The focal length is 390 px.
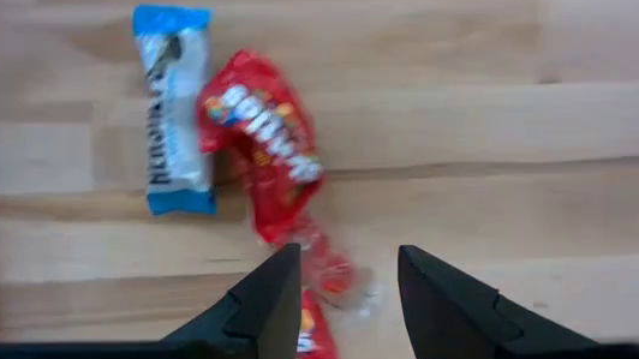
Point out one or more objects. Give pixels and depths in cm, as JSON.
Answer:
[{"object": "red packet", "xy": [264, 142], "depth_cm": 15.8}, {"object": "blue-and-white bar", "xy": [178, 109], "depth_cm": 16.5}]

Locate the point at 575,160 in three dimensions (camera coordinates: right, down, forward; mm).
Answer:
(128, -10, 195)

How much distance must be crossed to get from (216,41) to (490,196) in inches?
6.05

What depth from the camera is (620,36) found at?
0.192 meters

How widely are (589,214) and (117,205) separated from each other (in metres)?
0.237

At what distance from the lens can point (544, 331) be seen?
6.1cm

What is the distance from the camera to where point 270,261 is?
9.2 centimetres

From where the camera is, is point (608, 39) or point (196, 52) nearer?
point (196, 52)

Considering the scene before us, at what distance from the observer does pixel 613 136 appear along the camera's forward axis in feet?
0.640

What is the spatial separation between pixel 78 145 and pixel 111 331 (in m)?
0.095

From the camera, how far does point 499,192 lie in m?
0.195

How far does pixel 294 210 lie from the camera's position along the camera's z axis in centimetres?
17.0

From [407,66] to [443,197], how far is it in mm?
66

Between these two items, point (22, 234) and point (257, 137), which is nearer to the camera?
point (257, 137)

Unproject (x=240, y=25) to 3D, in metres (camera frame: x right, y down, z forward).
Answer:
(-0.037, -0.073, 0.186)

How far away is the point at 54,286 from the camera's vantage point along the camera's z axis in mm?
191

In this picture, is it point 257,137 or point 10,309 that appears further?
point 10,309

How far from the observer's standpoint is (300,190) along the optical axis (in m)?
0.169
